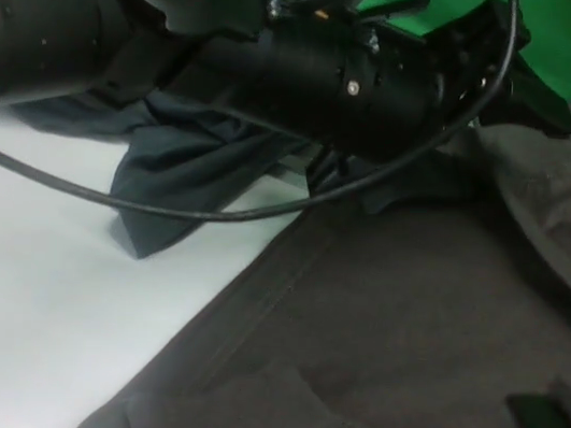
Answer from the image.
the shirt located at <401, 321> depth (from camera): 495 mm
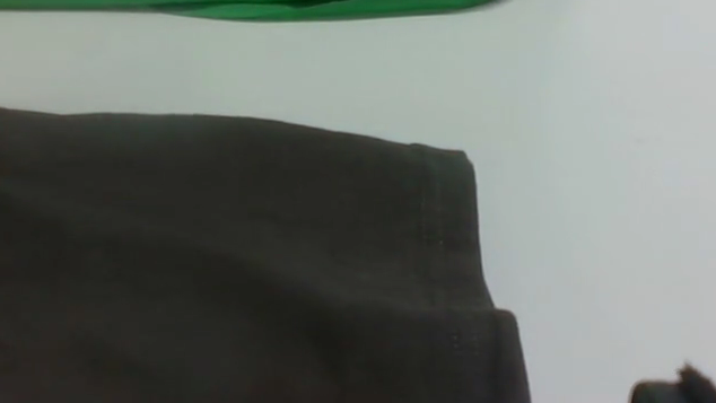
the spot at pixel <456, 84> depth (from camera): 563 mm
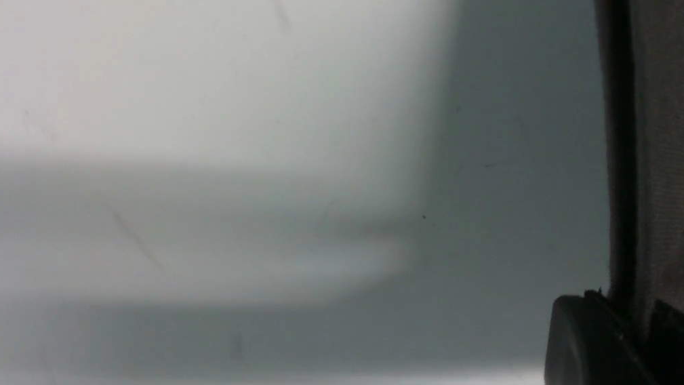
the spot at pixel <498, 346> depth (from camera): 192 mm
